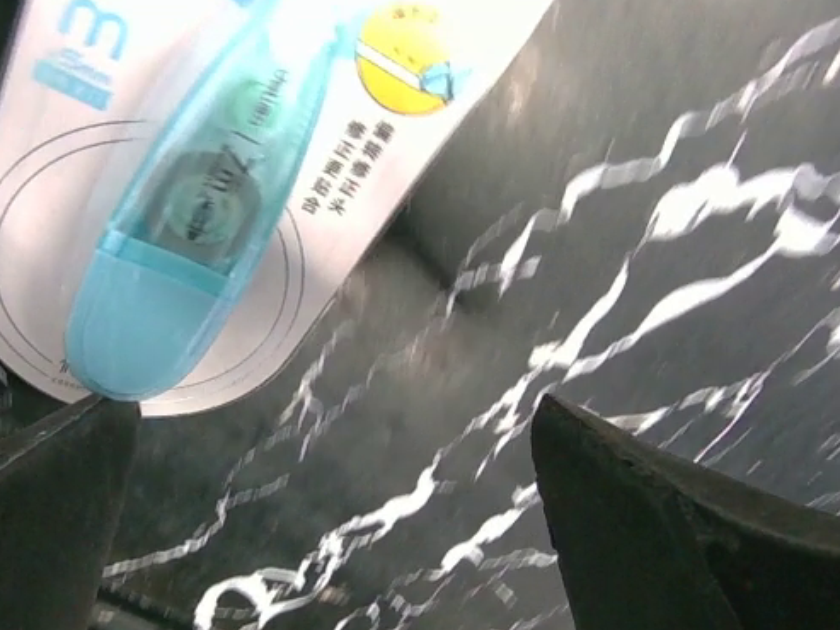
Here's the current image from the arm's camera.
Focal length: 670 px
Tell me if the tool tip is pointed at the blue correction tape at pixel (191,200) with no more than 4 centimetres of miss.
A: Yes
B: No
B
